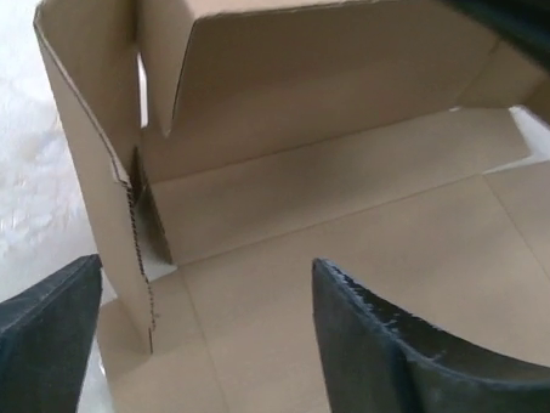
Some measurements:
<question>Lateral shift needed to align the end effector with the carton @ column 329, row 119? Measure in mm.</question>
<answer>Best guess: 77 millimeters right.</answer>
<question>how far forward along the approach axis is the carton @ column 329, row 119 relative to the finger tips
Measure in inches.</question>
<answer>6.8 inches along the approach axis.</answer>
